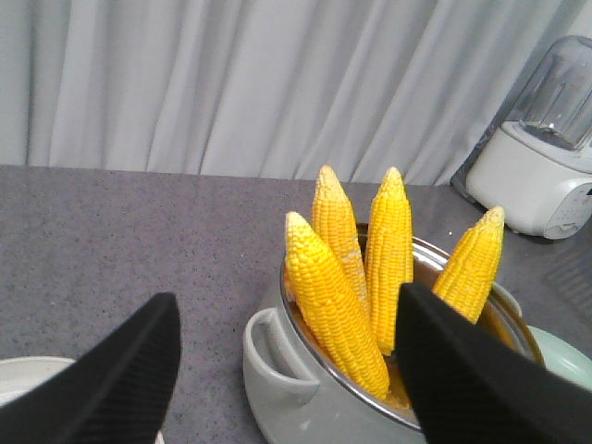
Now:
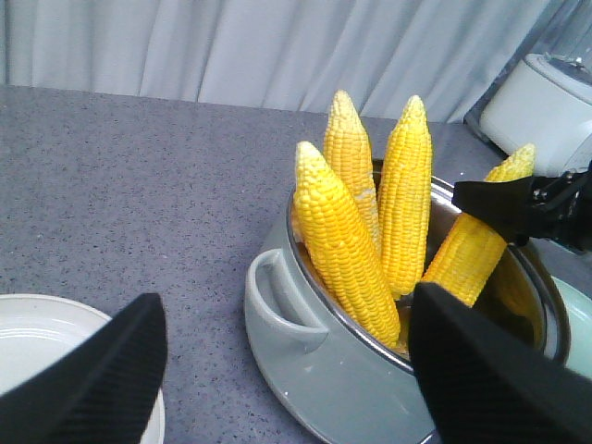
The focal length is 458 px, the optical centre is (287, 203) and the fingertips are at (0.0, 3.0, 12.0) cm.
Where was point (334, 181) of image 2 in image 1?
[320, 245]
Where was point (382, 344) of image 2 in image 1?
[372, 396]
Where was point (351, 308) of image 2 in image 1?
[341, 362]
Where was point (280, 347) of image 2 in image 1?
[276, 401]
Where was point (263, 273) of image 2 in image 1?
[259, 331]
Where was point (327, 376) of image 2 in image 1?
[324, 431]
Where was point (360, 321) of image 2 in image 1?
[350, 374]
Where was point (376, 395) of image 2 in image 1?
out of view
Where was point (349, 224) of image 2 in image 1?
[334, 283]
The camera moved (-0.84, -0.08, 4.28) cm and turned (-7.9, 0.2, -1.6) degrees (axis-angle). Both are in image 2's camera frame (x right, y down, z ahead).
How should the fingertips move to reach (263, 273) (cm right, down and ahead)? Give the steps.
Match in image 1: (259, 331)
Lens distortion: small
Without the rotation = (259, 331) rotated by (7.9, -0.2, 1.6) degrees = (256, 264)
Parallax in y = 264 − 273 = -9 px, too small to triangulate
Depth ≈ 33.0 cm
Right of the camera = (x − centre x) × depth / focal length = (263 − 287) × 33.0 / 458 = -1.7 cm
Down from the camera = (y − centre y) × depth / focal length = (273 − 203) × 33.0 / 458 = 5.0 cm
From the fingertips = (right, down, depth) − fingertips = (-1.7, 5.0, 33.0) − (0.0, 3.0, 12.0) = (-1.7, 2.0, 21.0) cm
Would closing now pinch that exact spot? no
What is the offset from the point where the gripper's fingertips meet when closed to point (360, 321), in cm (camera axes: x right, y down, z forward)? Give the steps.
Match in image 1: (350, 374)
Lens distortion: small
Without the rotation = (350, 374) rotated by (7.9, -0.2, 1.6) degrees = (342, 307)
Parallax in x = 342 − 360 = -18 px
Pixels from centre = 342 − 287 = 55 px
Depth = (focal length × move right − pixels from centre × move ahead) / parallax = (458 × (-0.84) − 55 × 4.28) / (-18) = (-384.72 − 235.4) / (-18) = -620.12 / (-18) = 34.5 cm
Right of the camera = (x − centre x) × depth / focal length = (360 − 287) × 34.5 / 458 = 5.5 cm
Down from the camera = (y − centre y) × depth / focal length = (321 − 203) × 34.5 / 458 = 8.9 cm
From the fingertips = (right, down, depth) − fingertips = (5.5, 8.9, 34.5) − (0.0, 3.0, 12.0) = (5.5, 5.9, 22.5) cm
Would closing now pinch that exact spot? no
